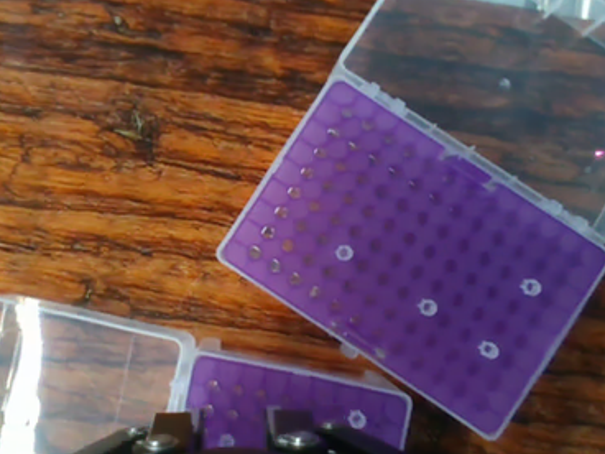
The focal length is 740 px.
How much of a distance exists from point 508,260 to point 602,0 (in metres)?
0.13

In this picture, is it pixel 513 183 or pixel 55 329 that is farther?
pixel 55 329

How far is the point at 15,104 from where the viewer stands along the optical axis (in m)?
0.30

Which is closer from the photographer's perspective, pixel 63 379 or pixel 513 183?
pixel 513 183

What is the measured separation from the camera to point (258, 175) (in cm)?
31.5

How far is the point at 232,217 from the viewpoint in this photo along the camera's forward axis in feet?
1.03

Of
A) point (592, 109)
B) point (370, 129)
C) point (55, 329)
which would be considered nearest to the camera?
point (370, 129)

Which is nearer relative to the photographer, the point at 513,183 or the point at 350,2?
the point at 513,183

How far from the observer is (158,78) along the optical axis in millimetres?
311

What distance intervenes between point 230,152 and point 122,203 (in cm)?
5.1

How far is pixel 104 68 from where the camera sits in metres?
0.31

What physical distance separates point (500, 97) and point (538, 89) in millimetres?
16

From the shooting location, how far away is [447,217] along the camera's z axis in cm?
27.6

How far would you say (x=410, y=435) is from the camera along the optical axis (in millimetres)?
320

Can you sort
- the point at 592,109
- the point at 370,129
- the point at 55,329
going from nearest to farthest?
the point at 370,129 < the point at 55,329 < the point at 592,109

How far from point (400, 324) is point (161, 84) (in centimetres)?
14.0

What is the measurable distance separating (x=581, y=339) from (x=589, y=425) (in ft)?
0.12

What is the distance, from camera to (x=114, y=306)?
0.31 metres

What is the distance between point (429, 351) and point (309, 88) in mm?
121

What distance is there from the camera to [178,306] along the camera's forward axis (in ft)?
1.02

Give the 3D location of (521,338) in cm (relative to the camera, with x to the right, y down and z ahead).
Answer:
(7.9, 4.0, 27.8)

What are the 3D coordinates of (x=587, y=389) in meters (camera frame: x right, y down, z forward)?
(0.120, 0.068, 0.327)

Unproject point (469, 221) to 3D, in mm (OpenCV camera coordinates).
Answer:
(61, -2, 277)
